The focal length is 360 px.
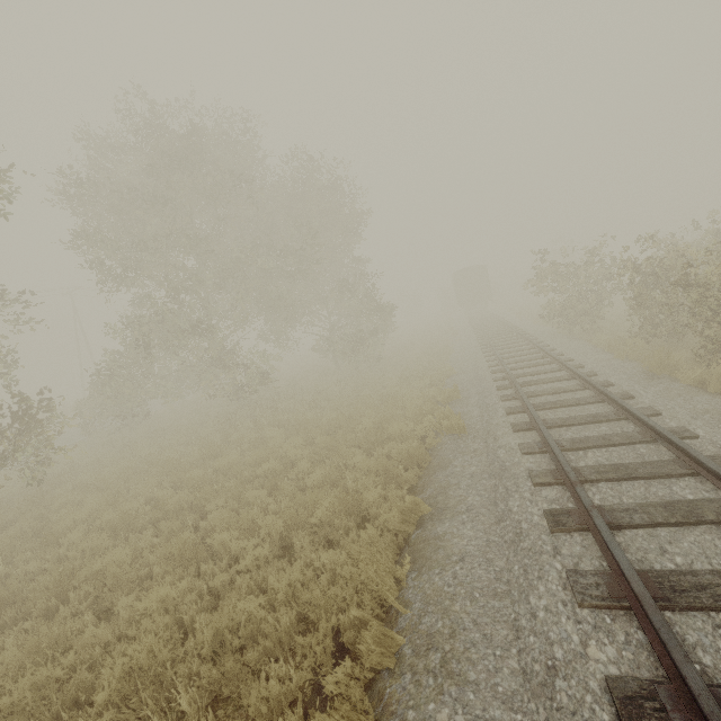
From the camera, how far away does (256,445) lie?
11.6 metres

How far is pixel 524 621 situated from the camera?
3328 mm

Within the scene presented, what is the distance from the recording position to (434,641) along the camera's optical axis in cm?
340

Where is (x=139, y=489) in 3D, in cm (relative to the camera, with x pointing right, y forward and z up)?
(-616, 1002, -359)

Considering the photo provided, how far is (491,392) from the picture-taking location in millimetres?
10078

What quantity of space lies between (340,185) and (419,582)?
20405 mm

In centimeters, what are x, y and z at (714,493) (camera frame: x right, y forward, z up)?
(415, 422, -156)

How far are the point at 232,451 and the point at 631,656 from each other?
10.5 metres

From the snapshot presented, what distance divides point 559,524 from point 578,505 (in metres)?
0.44

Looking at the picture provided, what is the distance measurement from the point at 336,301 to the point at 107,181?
12.6 metres

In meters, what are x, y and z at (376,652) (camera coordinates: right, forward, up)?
(0.16, 3.49, -2.83)

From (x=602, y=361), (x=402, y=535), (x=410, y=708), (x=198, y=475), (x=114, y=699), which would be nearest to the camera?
(x=410, y=708)

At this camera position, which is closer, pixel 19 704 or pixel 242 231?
pixel 19 704

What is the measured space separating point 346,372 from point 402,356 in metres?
3.59

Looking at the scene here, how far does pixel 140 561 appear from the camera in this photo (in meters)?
6.30

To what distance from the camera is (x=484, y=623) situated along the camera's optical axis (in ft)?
11.3

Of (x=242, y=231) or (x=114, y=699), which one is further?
(x=242, y=231)

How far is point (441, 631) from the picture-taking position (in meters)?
3.48

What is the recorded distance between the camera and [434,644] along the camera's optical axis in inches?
133

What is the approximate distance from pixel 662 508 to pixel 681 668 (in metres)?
2.19

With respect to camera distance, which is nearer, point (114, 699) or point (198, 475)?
point (114, 699)

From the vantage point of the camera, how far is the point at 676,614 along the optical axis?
297 cm

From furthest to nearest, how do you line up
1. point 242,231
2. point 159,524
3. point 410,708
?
point 242,231 > point 159,524 > point 410,708
